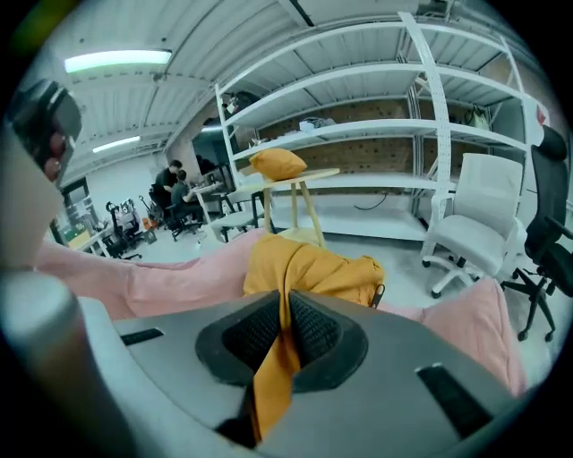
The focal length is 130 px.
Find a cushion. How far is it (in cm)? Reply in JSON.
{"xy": [277, 165], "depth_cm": 45.1}
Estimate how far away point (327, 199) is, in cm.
173.1
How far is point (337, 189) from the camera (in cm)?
161.4
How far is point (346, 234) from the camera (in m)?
1.38
